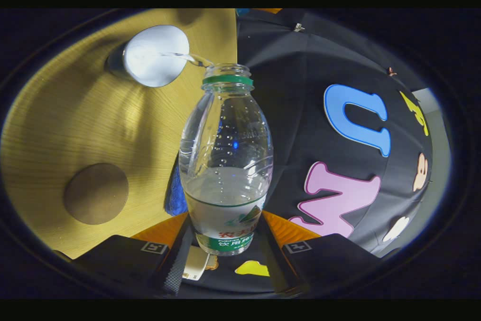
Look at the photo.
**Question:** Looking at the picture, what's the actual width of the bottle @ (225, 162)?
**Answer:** Close to 0.062 metres.

